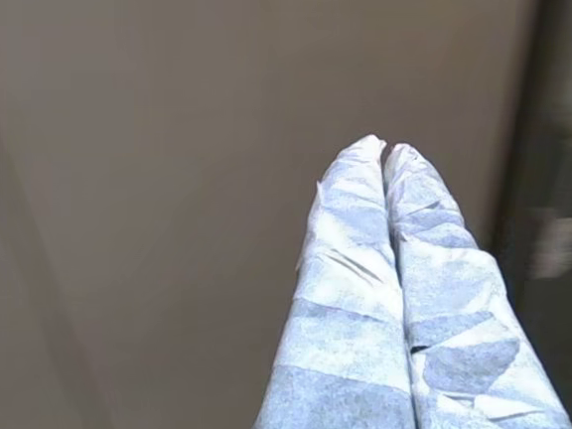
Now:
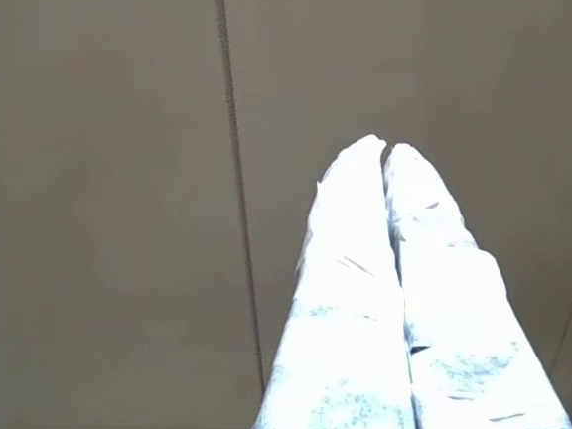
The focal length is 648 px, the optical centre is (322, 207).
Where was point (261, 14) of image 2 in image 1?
[112, 97]
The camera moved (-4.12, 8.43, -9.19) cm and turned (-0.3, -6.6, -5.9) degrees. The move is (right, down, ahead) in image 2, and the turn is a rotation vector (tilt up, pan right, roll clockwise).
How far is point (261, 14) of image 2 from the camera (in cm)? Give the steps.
Match in image 1: (112, 97)
Lens distortion: small
Corrected for the turn = (112, 97) rotated by (0.3, 6.6, 5.9) degrees = (204, 80)
Disparity in y = 80 - 14 = 66 px
Pixels from centre = 80 - 207 = -127 px
Depth = (focal length · move down - pixels from centre · move ahead) / disparity = (648 · 8.43 - (-127) · (-9.19)) / 66 = (5462.64 - 1167.13) / 66 = 4295.51 / 66 = 65.1 cm
